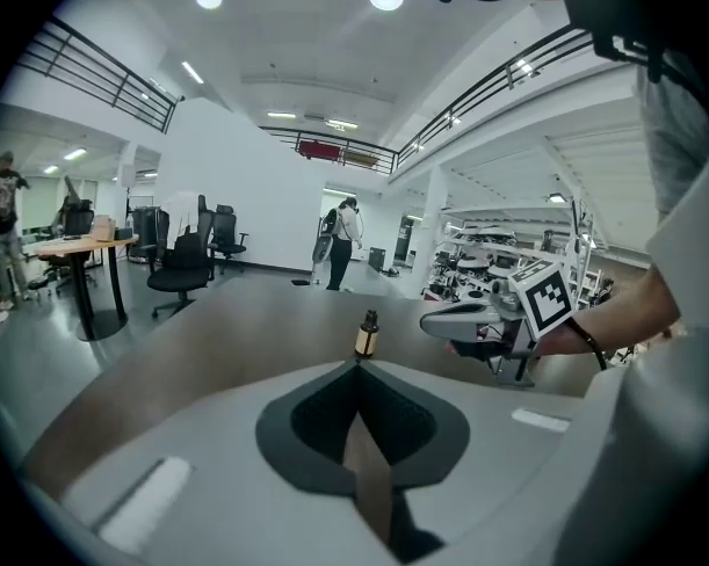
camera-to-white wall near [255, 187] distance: 2.74 m
